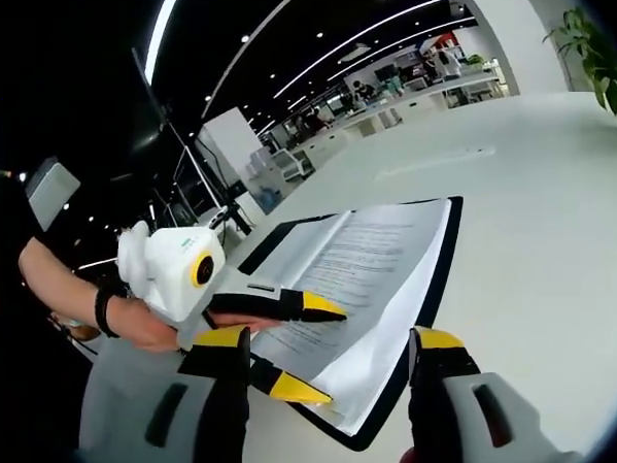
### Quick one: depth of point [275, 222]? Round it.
26 inches

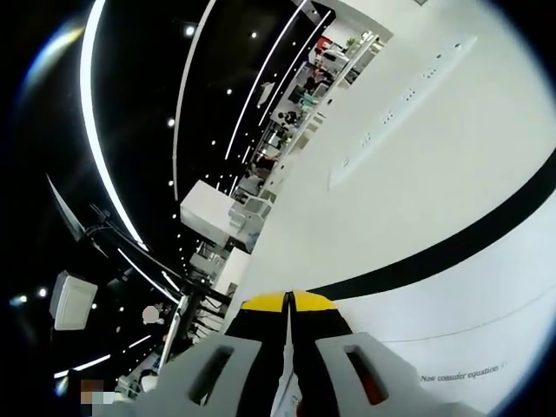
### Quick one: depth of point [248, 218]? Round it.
145 inches

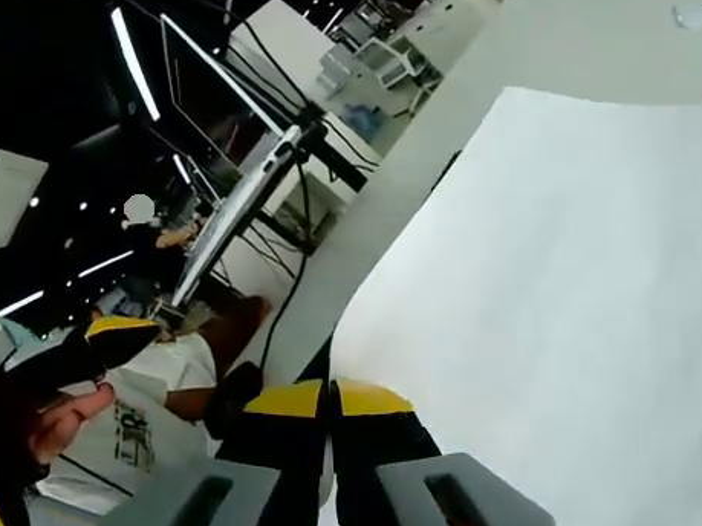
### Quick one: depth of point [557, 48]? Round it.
10 inches

